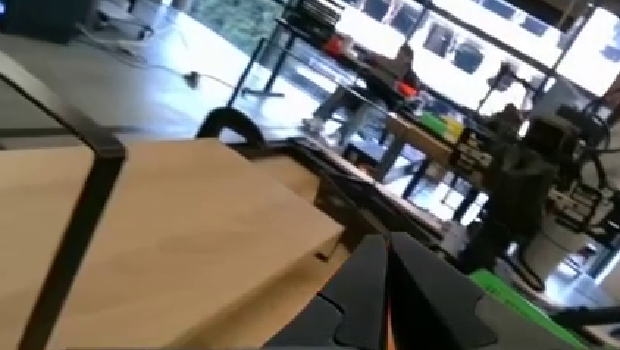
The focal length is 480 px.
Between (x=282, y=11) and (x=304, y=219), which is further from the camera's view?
(x=282, y=11)

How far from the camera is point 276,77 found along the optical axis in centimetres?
410.2

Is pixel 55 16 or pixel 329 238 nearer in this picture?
pixel 329 238

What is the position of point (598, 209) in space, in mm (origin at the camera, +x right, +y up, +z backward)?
(356, -43, -562)

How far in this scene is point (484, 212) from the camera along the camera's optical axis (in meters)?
0.727

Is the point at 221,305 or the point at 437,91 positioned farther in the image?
the point at 437,91

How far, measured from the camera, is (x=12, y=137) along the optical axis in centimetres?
212.5

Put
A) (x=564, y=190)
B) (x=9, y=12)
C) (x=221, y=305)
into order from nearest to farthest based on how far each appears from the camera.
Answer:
(x=221, y=305)
(x=564, y=190)
(x=9, y=12)

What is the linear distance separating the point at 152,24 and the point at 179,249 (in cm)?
434.9

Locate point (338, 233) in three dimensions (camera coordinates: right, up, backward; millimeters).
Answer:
(33, -65, -536)

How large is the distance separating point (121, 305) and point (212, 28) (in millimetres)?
4459

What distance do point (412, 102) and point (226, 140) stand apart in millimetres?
3122

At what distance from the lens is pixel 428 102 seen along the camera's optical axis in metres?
3.957

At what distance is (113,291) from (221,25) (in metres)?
4.424

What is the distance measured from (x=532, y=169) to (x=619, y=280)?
4335 millimetres

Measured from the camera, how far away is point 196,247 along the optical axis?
14.54 inches

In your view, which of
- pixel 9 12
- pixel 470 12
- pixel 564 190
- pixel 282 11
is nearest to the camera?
pixel 564 190

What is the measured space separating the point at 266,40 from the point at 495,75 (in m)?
1.953

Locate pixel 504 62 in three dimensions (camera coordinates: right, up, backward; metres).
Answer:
(1.585, 0.915, -3.762)

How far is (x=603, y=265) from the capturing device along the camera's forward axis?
159.45 inches

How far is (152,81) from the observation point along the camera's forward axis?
11.988ft

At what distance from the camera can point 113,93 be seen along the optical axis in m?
3.099

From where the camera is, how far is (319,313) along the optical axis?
6.8 cm
